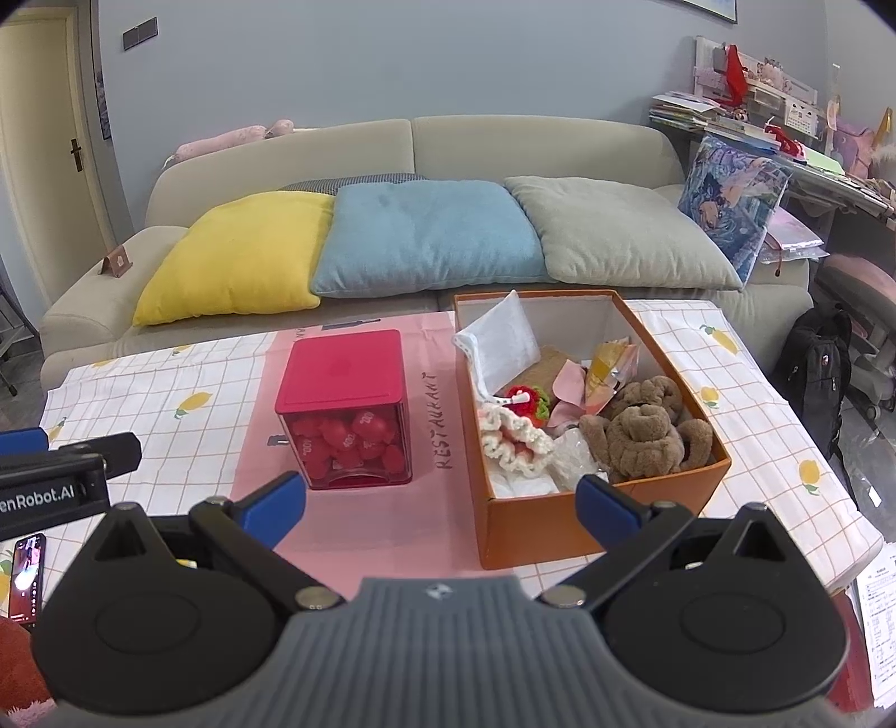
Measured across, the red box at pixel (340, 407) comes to 0.12 metres.
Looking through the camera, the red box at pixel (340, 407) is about 0.36 metres away.
